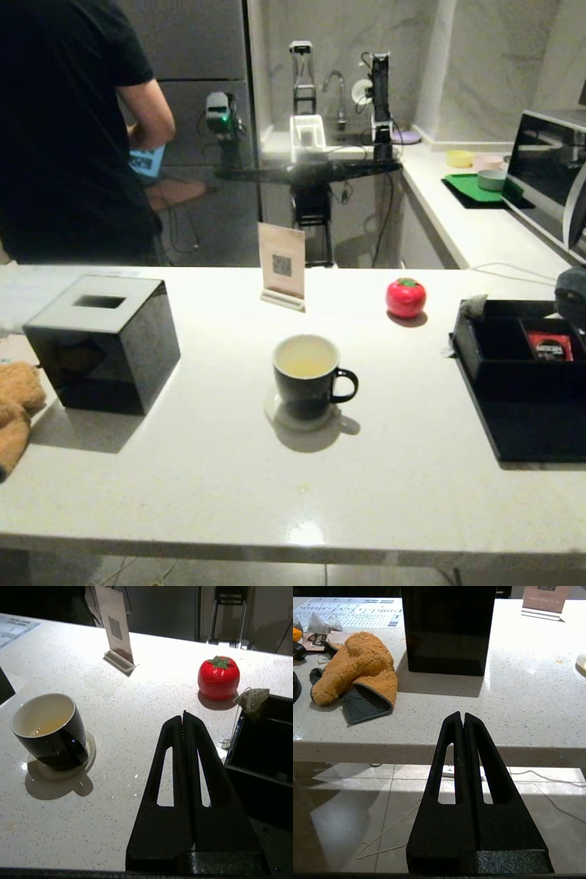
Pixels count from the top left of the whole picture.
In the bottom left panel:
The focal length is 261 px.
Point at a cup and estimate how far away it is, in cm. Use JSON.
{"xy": [52, 737], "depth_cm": 33.5}
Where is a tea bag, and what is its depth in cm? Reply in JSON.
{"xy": [253, 700], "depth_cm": 31.9}
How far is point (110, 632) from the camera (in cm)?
56.9
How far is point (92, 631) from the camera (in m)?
0.71
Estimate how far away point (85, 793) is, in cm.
38.1
